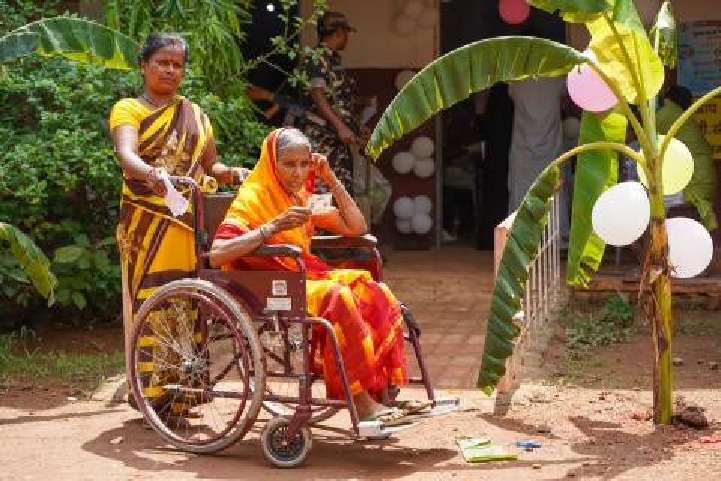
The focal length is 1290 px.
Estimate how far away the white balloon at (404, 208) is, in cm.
1198.4
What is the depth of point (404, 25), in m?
11.79
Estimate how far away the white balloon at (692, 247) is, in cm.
598.4
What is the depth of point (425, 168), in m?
12.12
